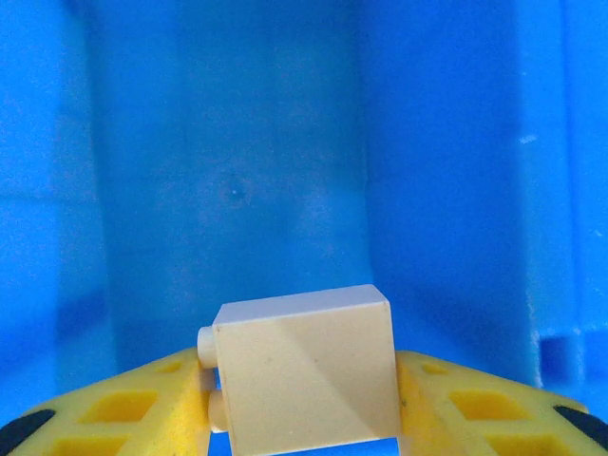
<question>At what distance from the camera does point (69, 23) appear? A rough figure will do. Write numbers in words.</question>
<answer>Sixteen centimetres</answer>
<question>At what distance from the camera does the cream brick at pixel (304, 371) appear? A rough figure will do. Write numbers in words.</question>
<answer>Eight centimetres</answer>
<question>At what distance from the camera does point (544, 248) appear? A rough figure will do. Write numbers in words.</question>
<answer>Seven centimetres</answer>
<question>At what distance from the camera does point (509, 114) appear? A rough figure will do. Write numbers in words.</question>
<answer>Eight centimetres</answer>
<question>At what distance from the camera does point (35, 152) appear? A rough figure will do. Write numbers in words.</question>
<answer>Thirteen centimetres</answer>
